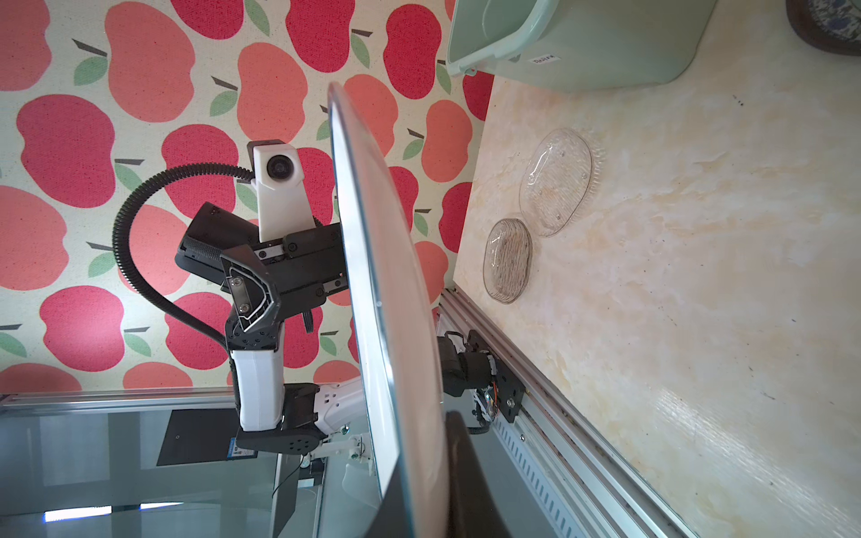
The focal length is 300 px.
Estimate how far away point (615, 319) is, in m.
0.355
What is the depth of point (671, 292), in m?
0.301
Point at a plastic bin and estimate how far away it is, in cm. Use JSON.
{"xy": [563, 45], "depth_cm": 27.5}
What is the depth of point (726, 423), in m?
0.251
